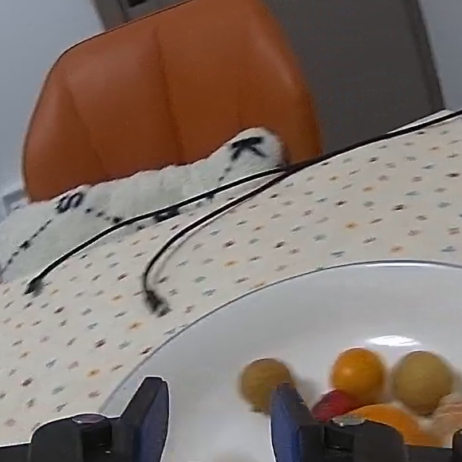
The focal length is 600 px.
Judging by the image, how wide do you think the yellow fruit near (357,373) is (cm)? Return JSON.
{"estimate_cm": 2}
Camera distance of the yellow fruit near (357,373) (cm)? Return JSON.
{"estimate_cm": 24}
